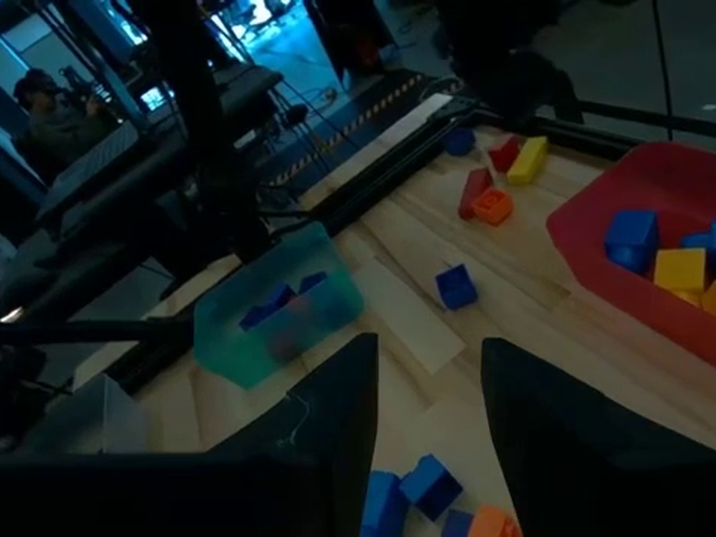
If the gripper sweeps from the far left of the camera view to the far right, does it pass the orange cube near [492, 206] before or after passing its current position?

after

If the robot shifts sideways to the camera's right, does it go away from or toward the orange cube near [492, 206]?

toward

